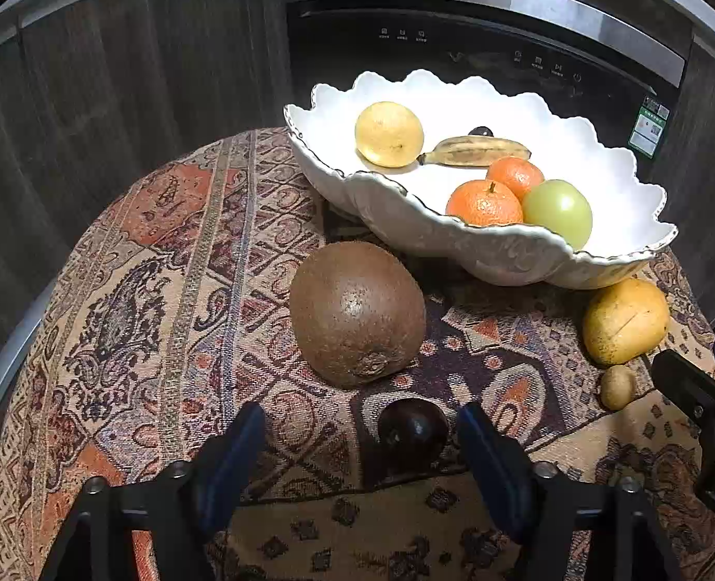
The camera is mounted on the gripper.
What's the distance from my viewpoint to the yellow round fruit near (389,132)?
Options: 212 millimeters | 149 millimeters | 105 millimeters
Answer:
212 millimeters
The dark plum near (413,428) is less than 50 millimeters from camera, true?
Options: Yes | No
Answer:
No
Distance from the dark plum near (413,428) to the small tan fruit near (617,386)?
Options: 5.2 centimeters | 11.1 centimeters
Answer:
11.1 centimeters
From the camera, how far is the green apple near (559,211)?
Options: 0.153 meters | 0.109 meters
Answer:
0.153 meters
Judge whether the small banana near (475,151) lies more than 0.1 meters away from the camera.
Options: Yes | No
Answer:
Yes
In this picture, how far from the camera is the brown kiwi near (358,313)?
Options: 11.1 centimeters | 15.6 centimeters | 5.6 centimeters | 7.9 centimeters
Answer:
11.1 centimeters
